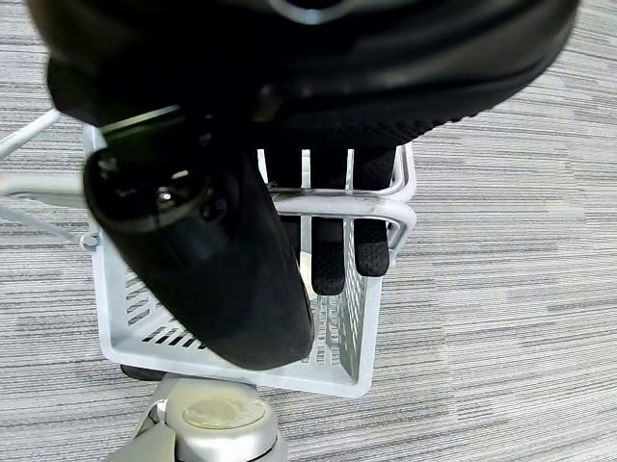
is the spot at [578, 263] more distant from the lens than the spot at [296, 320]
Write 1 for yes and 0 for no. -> 1
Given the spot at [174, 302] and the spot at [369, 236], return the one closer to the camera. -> spot at [174, 302]
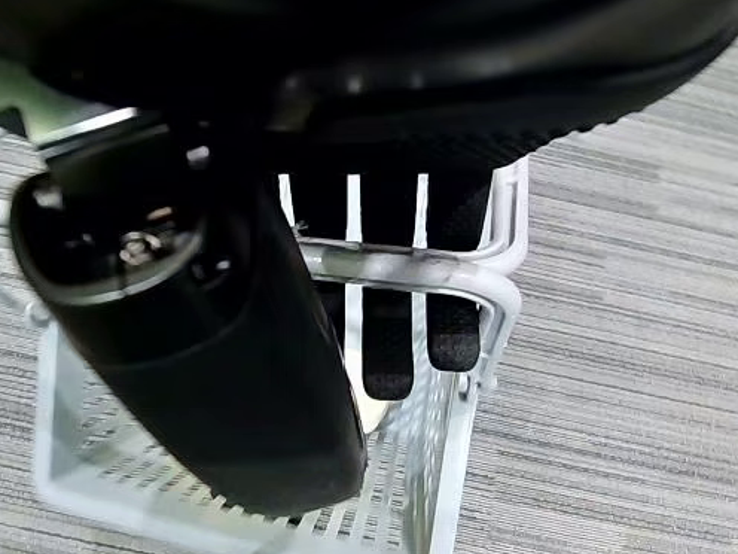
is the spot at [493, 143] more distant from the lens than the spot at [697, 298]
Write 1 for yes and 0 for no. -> 0
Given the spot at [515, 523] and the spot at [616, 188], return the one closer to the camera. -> spot at [515, 523]
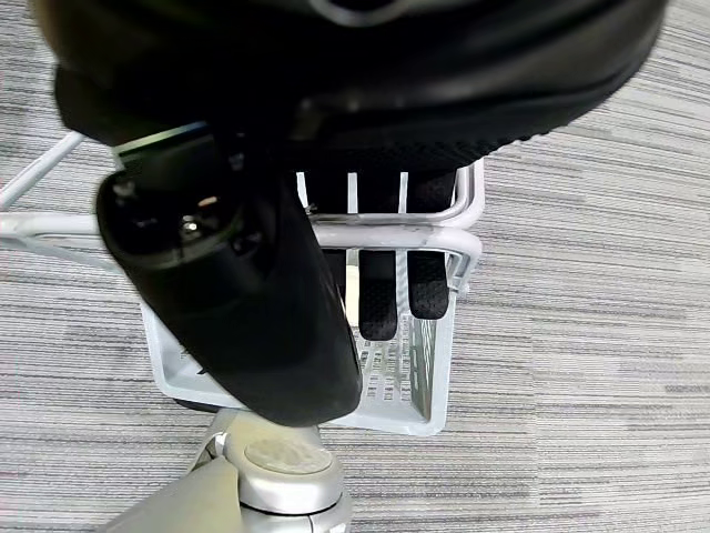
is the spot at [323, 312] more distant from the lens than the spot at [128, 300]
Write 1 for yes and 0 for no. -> 0
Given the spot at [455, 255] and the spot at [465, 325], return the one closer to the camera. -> spot at [455, 255]
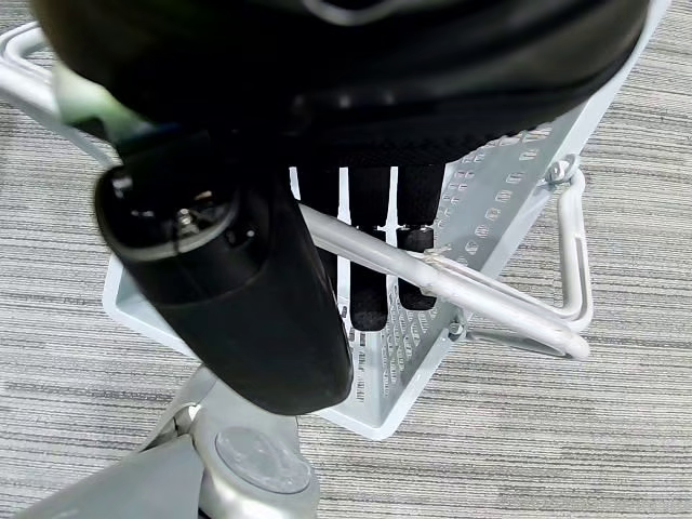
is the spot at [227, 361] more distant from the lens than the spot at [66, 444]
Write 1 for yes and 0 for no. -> 0
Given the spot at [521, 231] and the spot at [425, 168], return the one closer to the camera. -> spot at [425, 168]
